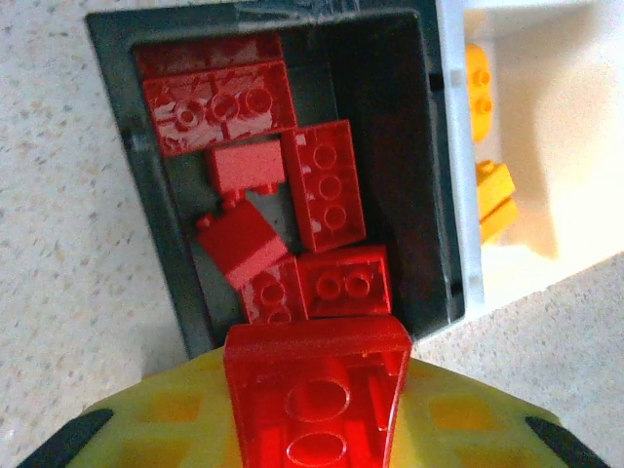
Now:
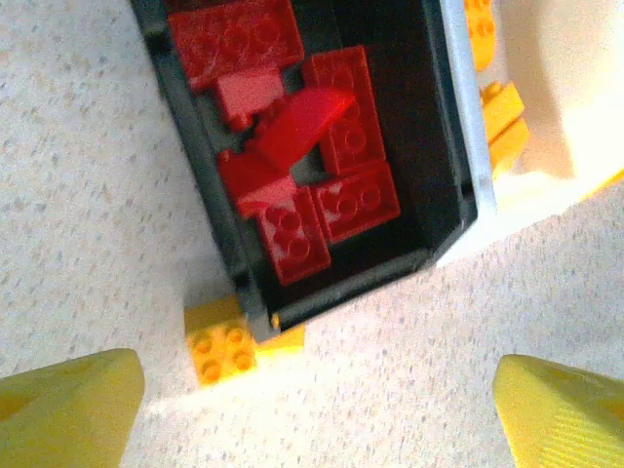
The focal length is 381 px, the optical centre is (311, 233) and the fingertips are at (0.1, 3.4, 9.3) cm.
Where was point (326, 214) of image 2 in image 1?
[307, 290]
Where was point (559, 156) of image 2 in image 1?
[545, 235]
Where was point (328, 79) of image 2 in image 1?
[309, 152]
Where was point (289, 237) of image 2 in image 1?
[270, 308]
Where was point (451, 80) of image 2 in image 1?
[449, 176]
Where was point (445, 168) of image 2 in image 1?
[435, 260]
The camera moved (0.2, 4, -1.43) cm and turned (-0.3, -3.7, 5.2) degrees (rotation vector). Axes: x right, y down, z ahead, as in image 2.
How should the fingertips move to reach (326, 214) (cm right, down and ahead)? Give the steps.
Same point in image 1: (307, 290)
Lens distortion: small
Corrected for the turn = (307, 290) rotated by (0.3, 3.7, -5.2) degrees = (337, 287)
Parallax in y = 287 - 214 = 73 px
Pixels from centre = 287 - 233 = 54 px
Depth = (focal length × move down - pixels from centre × move ahead) / parallax = (381 × 4 - 54 × (-1.43)) / 73 = (1524 - (-77.22)) / 73 = 1601.22 / 73 = 21.9 cm
Right of the camera = (x - centre x) × depth / focal length = (326 - 311) × 21.9 / 381 = 0.9 cm
Down from the camera = (y - centre y) × depth / focal length = (214 - 233) × 21.9 / 381 = -1.1 cm
Offset = (right, down, depth) - fingertips = (0.9, -1.1, 21.9) - (0.1, 3.4, 9.3) = (0.8, -4.5, 12.6) cm
Would the fingertips close on that exact spot? no
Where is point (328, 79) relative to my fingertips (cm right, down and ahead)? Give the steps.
Same point in image 1: (309, 152)
Lens distortion: small
Corrected for the turn = (309, 152) rotated by (0.3, 3.7, -5.2) degrees = (326, 149)
Parallax in y = 149 - 79 = 70 px
Pixels from centre = 149 - 233 = -84 px
Depth = (focal length × move down - pixels from centre × move ahead) / parallax = (381 × 4 - (-84) × (-1.43)) / 70 = (1524 - 120.12) / 70 = 1403.88 / 70 = 20.1 cm
Right of the camera = (x - centre x) × depth / focal length = (328 - 311) × 20.1 / 381 = 0.9 cm
Down from the camera = (y - centre y) × depth / focal length = (79 - 233) × 20.1 / 381 = -8.1 cm
Offset = (right, down, depth) - fingertips = (0.9, -8.1, 20.1) - (0.1, 3.4, 9.3) = (0.8, -11.5, 10.8) cm
Would the fingertips close on that exact spot? no
